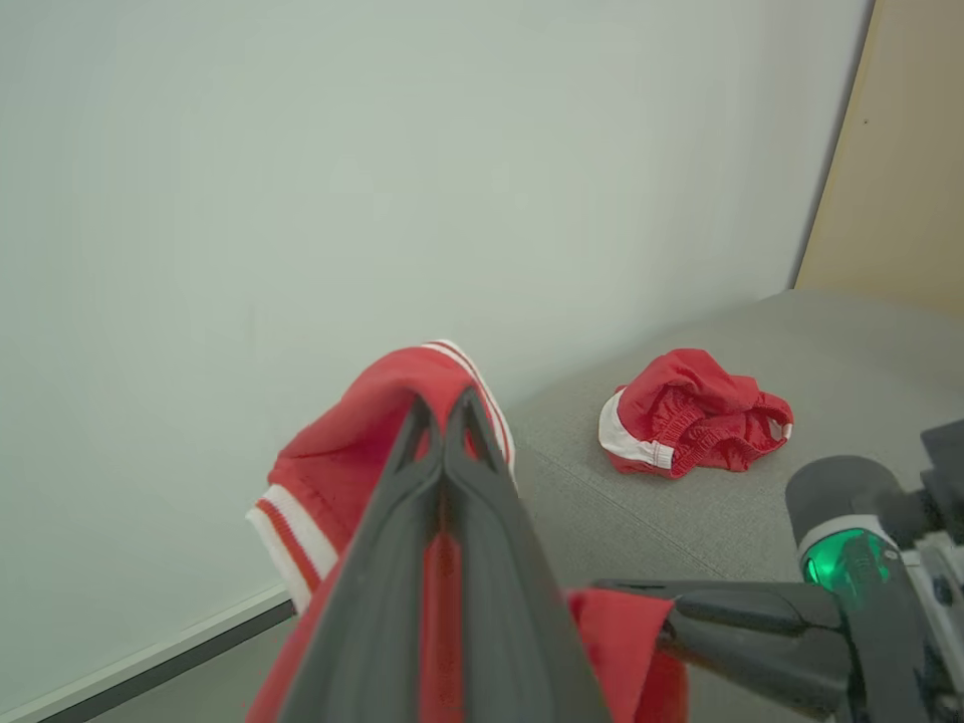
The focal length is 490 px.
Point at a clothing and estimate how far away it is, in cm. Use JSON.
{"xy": [690, 418], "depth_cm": 51.9}
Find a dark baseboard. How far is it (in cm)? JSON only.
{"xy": [234, 636], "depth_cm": 67.9}
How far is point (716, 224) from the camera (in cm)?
107.8
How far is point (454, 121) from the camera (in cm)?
60.3
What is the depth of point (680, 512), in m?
0.491
